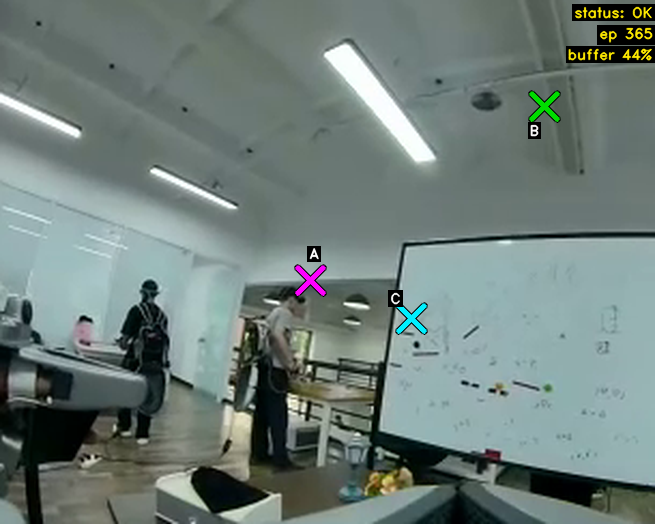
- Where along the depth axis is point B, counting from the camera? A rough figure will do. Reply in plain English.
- Relative to the camera, point B sits at a depth of 2.4m.
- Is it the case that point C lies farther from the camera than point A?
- No.
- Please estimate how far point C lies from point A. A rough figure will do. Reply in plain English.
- The straight-line distance between point C and point A is 3.6m.
